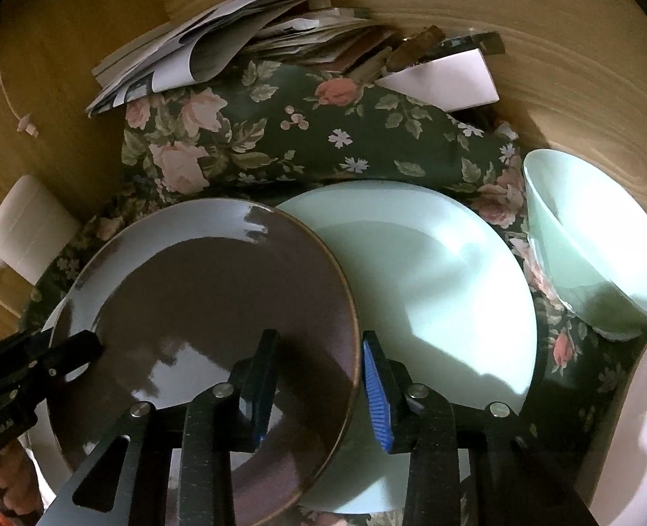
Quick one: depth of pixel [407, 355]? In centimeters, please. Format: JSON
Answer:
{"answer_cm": 12.5}
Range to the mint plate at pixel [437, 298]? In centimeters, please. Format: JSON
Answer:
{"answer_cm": 13.7}
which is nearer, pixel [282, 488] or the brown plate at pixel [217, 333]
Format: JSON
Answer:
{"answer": "pixel [282, 488]"}
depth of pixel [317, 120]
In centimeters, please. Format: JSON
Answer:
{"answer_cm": 12.8}
